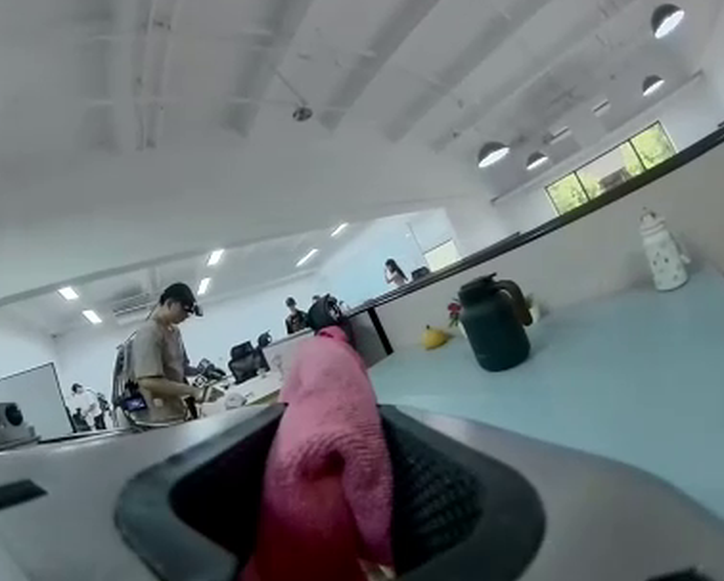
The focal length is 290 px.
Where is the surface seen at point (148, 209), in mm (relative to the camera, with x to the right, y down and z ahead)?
(-2083, -751, 2316)

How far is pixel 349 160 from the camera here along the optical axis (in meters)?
4.009

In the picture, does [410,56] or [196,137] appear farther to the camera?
[410,56]

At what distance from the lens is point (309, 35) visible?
225.3 cm

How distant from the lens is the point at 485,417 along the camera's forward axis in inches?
19.60

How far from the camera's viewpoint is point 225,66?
209.9cm

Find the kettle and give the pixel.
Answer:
(495, 325)

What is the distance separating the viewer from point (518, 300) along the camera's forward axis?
589 millimetres

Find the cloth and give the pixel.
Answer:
[315, 528]

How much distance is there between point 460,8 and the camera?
248.8cm

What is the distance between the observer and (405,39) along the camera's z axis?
8.709 feet

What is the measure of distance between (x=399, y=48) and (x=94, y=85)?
332.1cm

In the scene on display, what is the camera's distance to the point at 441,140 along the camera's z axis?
518.4 centimetres

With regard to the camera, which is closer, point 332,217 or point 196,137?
point 196,137

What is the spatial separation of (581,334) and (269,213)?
10.230ft

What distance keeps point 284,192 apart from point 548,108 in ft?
17.992

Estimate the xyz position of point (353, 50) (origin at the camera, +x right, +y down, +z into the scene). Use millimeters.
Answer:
(-50, -2786, 2719)

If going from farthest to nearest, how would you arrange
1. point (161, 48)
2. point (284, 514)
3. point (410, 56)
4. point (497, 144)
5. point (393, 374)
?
point (497, 144) → point (410, 56) → point (161, 48) → point (393, 374) → point (284, 514)

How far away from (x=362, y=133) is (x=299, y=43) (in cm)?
212.0
